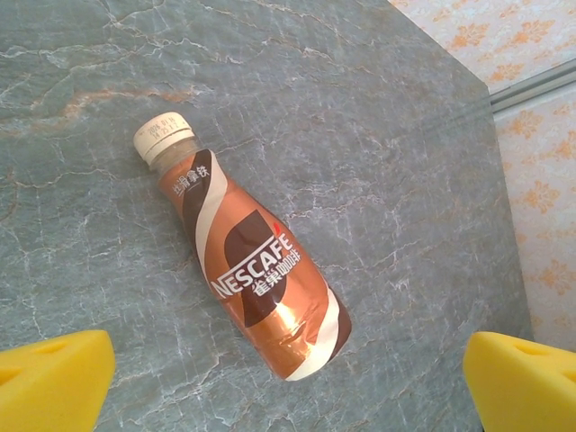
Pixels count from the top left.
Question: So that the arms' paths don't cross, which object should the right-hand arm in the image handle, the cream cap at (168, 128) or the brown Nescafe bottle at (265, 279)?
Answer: the brown Nescafe bottle

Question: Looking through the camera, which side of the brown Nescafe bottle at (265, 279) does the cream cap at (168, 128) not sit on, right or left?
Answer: right

